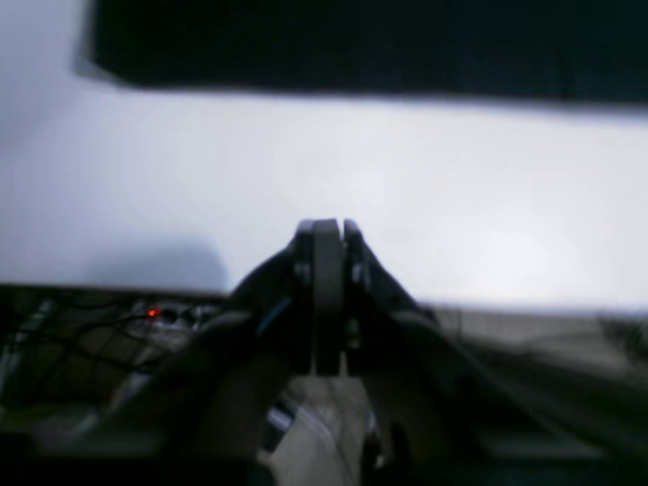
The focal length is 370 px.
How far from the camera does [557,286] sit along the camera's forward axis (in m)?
0.161

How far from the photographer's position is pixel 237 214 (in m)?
0.159

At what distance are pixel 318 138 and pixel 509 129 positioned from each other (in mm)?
88

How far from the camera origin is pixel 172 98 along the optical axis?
0.163 meters

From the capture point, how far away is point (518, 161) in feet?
0.549

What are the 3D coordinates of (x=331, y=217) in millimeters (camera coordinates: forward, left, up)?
(160, -3, 11)

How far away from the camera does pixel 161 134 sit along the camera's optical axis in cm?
16.1

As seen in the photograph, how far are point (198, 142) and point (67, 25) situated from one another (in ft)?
0.261

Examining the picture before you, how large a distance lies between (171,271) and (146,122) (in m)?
0.067

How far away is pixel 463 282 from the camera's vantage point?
0.525ft

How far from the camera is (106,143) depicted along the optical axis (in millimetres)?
159

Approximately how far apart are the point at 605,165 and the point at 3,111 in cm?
27.1

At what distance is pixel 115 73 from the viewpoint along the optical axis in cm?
16.3

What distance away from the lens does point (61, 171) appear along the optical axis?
15.7 centimetres

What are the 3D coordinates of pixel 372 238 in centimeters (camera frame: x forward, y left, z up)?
(16.0, -2.1, 0.2)

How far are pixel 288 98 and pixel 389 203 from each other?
0.066 m

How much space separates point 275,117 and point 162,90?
2.02 inches

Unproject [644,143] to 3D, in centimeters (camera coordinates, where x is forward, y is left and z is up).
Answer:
(17.1, -15.0, 4.7)
